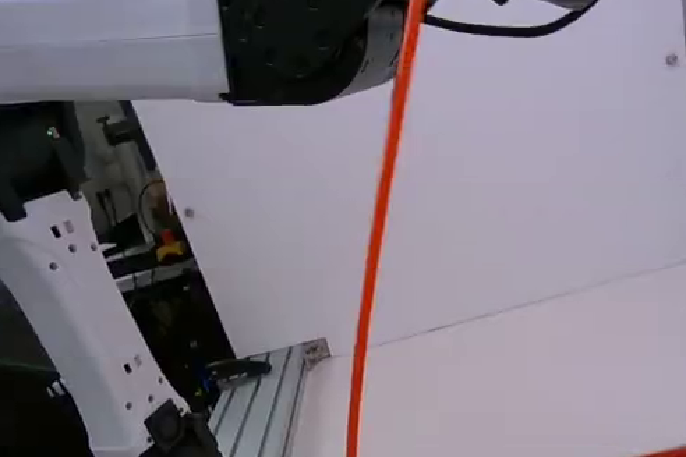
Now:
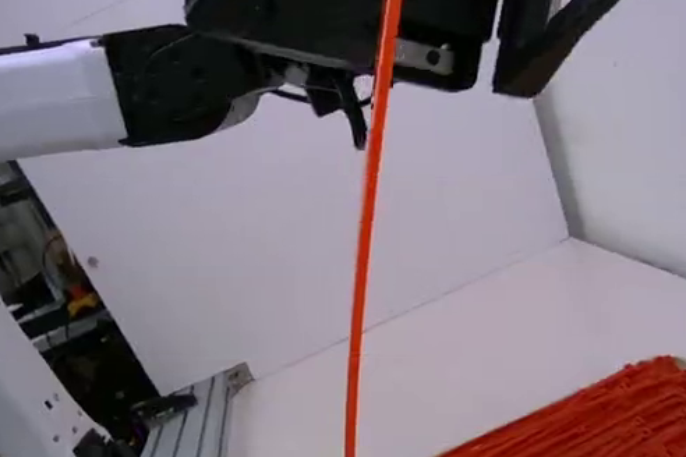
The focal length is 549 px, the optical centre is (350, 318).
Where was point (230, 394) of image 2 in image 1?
[306, 369]
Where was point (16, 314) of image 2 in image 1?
[106, 253]
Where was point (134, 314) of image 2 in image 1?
[222, 271]
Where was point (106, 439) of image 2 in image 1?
[183, 412]
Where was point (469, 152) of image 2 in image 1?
[604, 147]
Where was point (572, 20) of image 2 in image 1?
moved
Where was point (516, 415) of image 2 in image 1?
[626, 453]
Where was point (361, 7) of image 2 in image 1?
moved
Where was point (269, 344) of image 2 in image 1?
[353, 323]
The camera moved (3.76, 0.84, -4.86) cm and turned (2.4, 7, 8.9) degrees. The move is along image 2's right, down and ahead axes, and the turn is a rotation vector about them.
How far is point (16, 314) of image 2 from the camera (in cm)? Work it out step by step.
Same point in image 1: (106, 253)
Lens distortion: small
Corrected for the turn = (106, 253) rotated by (-2.4, -7, -8.9) degrees = (16, 319)
Disparity in y = 319 - 314 = 5 px, too small to triangulate
Estimated depth ≈ 178.3 cm
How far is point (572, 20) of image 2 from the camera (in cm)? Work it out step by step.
Same point in image 1: it moved, so can't triangulate
Estimated depth ≈ 17.8 cm
